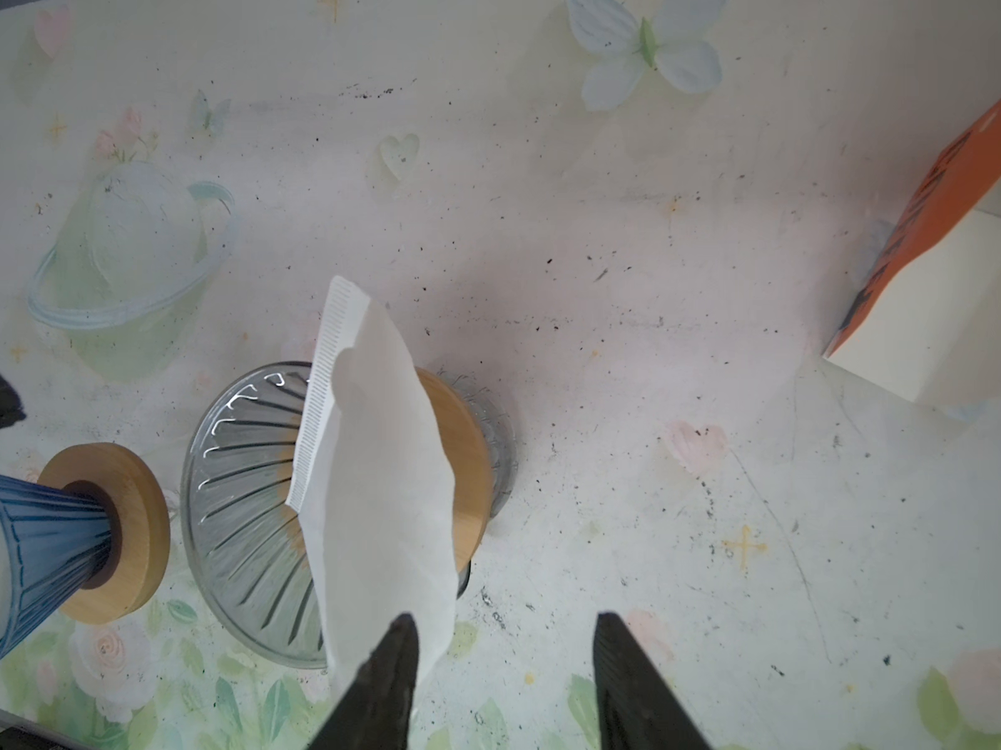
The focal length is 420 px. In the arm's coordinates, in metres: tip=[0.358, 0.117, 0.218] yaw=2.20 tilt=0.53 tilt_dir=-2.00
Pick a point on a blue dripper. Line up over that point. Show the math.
Blue dripper: pixel (47, 539)
Spot straight below the gripper: (583, 470)
Error right in the picture ≈ -0.240 m
Error up in the picture ≈ -0.013 m
Picture right, in the arm's axes = (cos(yaw), sin(yaw)) = (cos(2.20), sin(2.20)) = (-0.589, 0.808)
Picture up, in the arm's axes = (-sin(yaw), cos(yaw)) = (-0.808, -0.589)
Move = error right × picture right + error up × picture up = -0.240 × (-0.589, 0.808) + (-0.013) × (-0.808, -0.589) = (0.152, -0.186) m
Goal = tip + move = (0.358, 0.117) + (0.152, -0.186) = (0.510, -0.069) m
Distance to move = √(0.152² + (-0.186)²) = 0.240 m
Lined up to begin with (within 0.02 m)? 0.240 ≥ 0.02, so no
